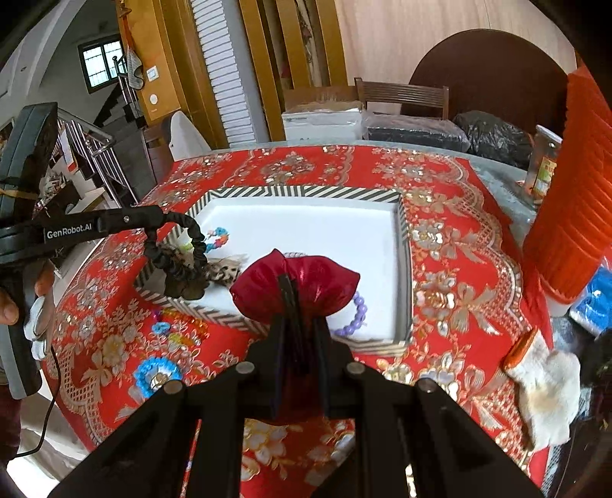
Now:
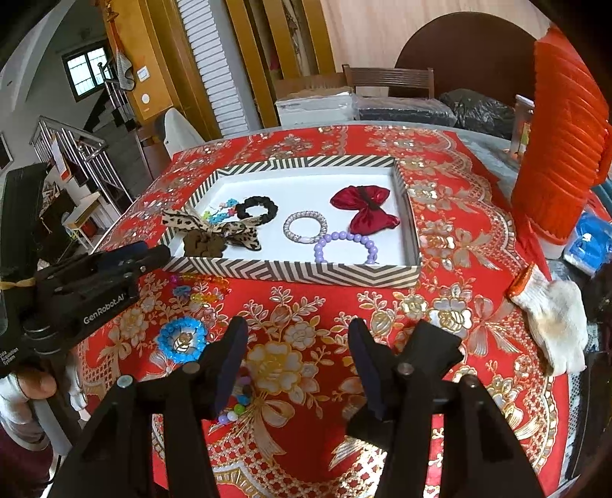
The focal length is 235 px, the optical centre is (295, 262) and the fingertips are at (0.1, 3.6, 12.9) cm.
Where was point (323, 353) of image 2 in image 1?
[293, 418]
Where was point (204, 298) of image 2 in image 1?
[182, 340]
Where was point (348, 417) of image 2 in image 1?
[312, 483]
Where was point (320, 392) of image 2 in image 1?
[286, 455]
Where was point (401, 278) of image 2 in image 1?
[387, 350]
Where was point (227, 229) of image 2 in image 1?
[208, 269]
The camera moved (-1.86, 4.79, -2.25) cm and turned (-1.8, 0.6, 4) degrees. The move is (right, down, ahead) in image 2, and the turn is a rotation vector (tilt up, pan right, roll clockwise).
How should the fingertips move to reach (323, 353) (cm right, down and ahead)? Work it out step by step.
Same point in image 1: (293, 418)
Lens distortion: too large to triangulate
Depth by eye: about 19.4 cm
Right of the camera: about 2.5 cm
Down from the camera: about 8.0 cm
From the fingertips = (right, down, depth) - fingertips = (2.5, 8.0, 19.4) - (0.1, 3.6, 12.9) = (2.4, 4.4, 6.5) cm
Is that point where the fingertips would close? no
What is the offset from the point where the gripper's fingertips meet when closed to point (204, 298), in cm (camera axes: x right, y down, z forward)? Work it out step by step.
Same point in image 1: (182, 340)
Lens distortion: too large to triangulate
Depth by eye: about 25.7 cm
Right of the camera: about -10.6 cm
Down from the camera: about 4.3 cm
From the fingertips = (right, down, depth) - fingertips = (-10.6, 4.3, 25.7) - (0.1, 3.6, 12.9) = (-10.7, 0.7, 12.8) cm
Is that point where the fingertips would close? no
